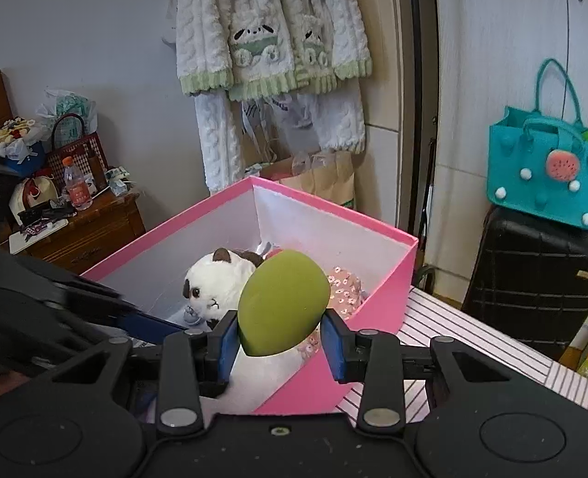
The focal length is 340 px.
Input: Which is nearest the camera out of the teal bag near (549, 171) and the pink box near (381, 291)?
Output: The pink box, by the look of it.
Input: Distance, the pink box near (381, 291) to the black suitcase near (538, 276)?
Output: Straight line: 26.1 inches.
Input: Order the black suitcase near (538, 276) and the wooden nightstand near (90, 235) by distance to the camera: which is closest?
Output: The nearer one is the black suitcase.
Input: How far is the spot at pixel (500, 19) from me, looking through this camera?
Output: Around 23.5 inches.
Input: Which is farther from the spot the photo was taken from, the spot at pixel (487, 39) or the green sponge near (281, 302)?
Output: The spot at pixel (487, 39) lies farther out.
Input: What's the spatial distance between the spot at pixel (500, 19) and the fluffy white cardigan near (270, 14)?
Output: roughly 22.8 inches
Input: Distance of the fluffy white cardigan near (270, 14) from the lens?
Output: The camera is 28.9 inches from the fluffy white cardigan near (270, 14).
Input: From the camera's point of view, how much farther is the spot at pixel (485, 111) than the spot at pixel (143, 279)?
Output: Roughly 17.6 inches farther from the camera.
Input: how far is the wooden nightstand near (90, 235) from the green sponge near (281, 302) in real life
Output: I'd say 39.7 inches.
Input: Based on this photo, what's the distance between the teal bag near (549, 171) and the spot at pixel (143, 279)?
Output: About 29.0 inches, straight-line.
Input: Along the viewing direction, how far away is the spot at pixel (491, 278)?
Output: Roughly 29.2 inches.
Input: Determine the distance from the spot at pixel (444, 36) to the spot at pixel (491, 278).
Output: Somewhere around 24.6 inches.
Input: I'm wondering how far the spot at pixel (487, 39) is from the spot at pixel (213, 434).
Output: That's roughly 37.1 inches.
